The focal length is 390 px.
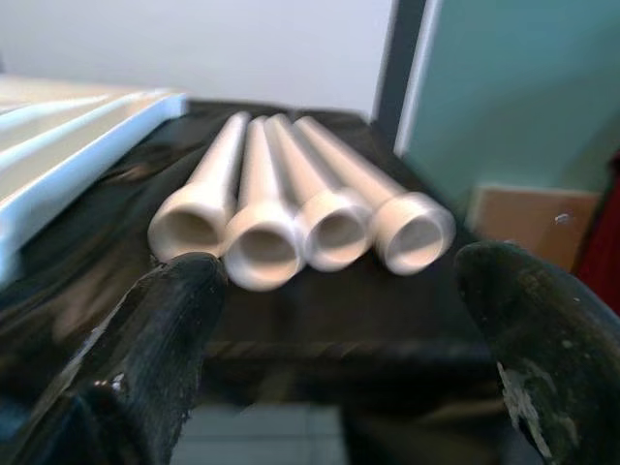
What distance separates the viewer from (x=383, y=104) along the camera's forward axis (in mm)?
857

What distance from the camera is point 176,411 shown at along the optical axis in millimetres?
71

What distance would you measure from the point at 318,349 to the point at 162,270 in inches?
5.72

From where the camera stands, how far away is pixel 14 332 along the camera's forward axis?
19.0cm

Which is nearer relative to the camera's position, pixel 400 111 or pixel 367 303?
pixel 367 303

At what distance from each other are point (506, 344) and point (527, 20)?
3.137 feet

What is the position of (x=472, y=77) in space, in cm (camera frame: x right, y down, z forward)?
(34.8, -32.5, 85.2)

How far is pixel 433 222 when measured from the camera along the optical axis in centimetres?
26.1

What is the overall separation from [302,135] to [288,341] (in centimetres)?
36.8

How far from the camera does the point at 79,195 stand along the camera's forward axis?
1.032 feet

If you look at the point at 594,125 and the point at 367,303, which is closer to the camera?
the point at 367,303

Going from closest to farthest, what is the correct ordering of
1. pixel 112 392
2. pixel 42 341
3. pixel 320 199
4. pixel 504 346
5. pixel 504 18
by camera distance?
pixel 112 392 → pixel 504 346 → pixel 42 341 → pixel 320 199 → pixel 504 18

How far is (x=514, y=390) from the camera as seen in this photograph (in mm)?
77

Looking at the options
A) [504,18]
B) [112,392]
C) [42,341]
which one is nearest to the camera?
[112,392]

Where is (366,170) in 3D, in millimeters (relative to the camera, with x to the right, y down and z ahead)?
(48, -50, 349)

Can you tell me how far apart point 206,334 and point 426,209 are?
0.673 feet

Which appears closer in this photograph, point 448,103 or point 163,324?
point 163,324

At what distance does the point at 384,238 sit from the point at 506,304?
7.18 inches

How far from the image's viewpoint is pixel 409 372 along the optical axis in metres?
0.211

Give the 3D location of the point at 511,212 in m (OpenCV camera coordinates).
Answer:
(0.479, -0.033, 0.938)

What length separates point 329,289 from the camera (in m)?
0.249

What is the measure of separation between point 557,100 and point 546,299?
39.24 inches

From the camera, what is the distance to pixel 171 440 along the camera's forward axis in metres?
0.071
